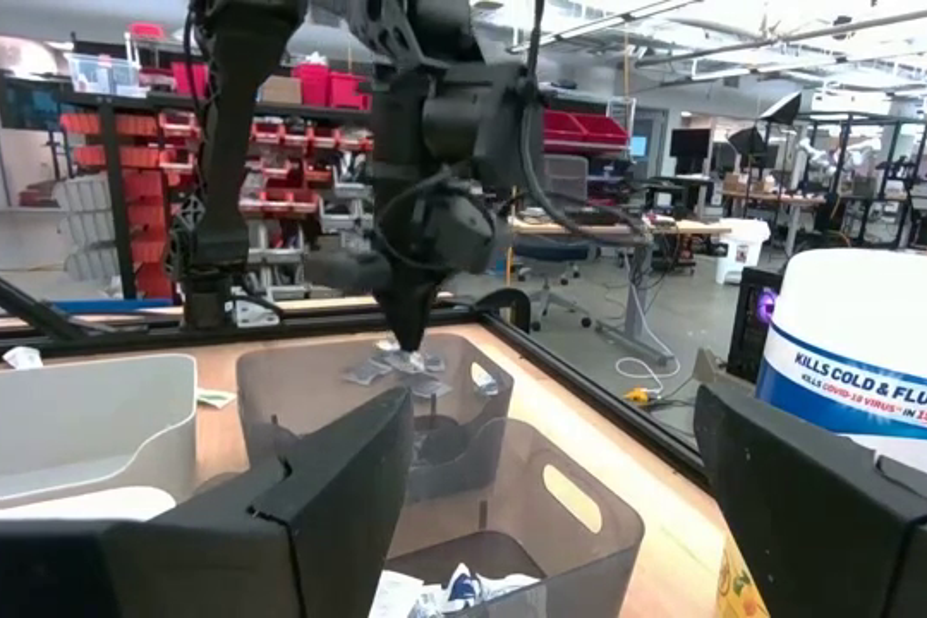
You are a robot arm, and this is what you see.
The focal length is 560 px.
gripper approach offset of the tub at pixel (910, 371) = 8.9 cm
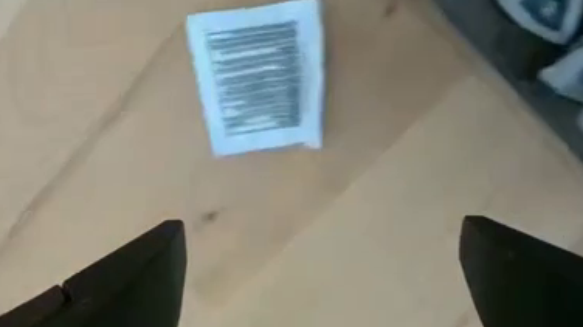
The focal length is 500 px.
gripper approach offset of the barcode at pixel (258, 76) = 9.0 cm
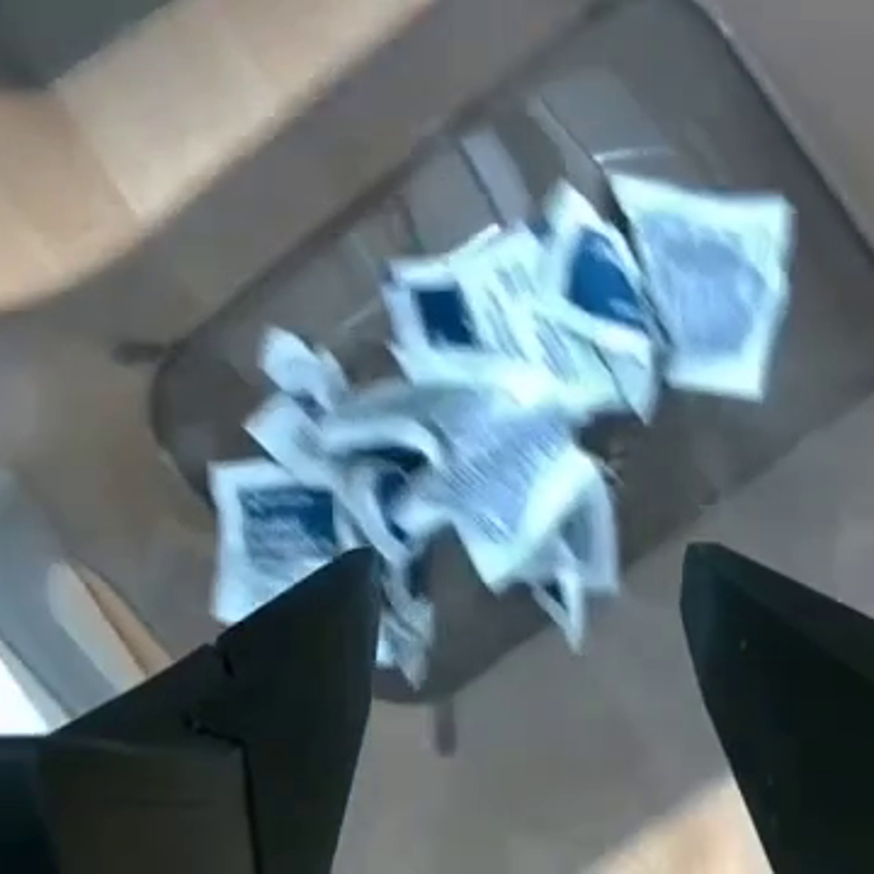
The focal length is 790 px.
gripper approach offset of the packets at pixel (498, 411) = 8.3 cm
